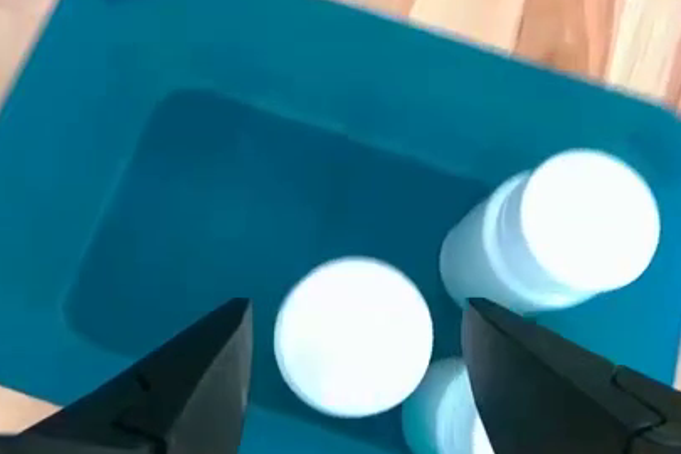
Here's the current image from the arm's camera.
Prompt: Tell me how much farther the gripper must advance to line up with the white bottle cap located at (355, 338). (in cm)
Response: 1.5 cm

